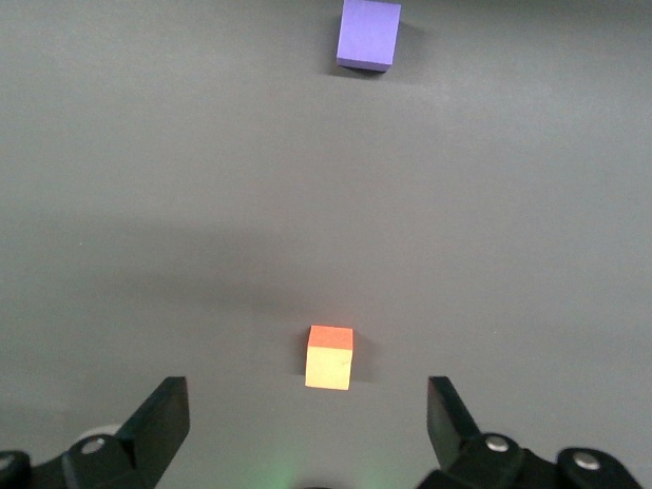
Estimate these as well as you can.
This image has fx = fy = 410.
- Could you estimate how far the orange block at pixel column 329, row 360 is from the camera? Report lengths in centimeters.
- Around 54.7 cm.
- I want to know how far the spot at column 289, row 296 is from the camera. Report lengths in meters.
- Somewhere near 0.587 m.
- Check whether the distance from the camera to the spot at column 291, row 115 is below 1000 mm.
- yes
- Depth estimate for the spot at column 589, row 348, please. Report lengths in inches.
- Roughly 23.0 in.
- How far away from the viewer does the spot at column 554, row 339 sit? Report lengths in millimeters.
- 584 mm, roughly.
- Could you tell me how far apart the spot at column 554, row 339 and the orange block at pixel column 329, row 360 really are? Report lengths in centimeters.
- That's roughly 32.8 cm.
